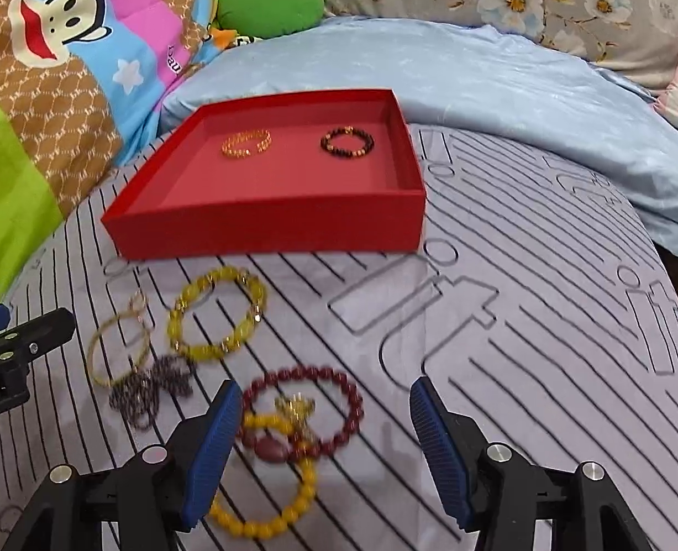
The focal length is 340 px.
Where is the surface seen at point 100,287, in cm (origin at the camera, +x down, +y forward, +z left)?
(0.6, 23.5, 19.8)

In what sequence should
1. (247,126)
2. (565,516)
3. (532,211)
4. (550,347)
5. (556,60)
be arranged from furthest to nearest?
1. (556,60)
2. (247,126)
3. (532,211)
4. (550,347)
5. (565,516)

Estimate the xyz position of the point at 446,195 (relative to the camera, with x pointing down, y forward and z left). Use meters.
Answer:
(-0.070, 0.285, -0.094)

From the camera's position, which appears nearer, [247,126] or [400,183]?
[400,183]

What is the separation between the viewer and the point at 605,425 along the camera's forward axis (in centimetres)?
14.0

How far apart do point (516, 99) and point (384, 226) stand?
374 mm

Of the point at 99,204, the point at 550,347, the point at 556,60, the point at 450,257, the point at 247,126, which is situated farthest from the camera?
the point at 556,60

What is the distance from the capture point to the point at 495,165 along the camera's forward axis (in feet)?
1.059

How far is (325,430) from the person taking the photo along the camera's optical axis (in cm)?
15.9

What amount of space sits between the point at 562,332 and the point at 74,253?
42.2 centimetres

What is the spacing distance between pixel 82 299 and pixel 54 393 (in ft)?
0.282

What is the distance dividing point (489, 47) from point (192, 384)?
997 millimetres

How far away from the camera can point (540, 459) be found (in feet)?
0.444

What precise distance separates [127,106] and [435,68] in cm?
49.4

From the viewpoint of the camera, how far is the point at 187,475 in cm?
6.6

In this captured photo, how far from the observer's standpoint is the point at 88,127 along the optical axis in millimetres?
332

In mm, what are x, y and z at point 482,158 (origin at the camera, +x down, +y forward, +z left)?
(-127, 331, -153)

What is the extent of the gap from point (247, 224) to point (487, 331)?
167 mm

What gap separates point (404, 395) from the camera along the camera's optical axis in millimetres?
169

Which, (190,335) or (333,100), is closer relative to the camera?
(190,335)

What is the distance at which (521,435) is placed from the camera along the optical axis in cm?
14.6

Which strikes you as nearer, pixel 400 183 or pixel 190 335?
pixel 190 335

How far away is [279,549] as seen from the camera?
0.386 ft
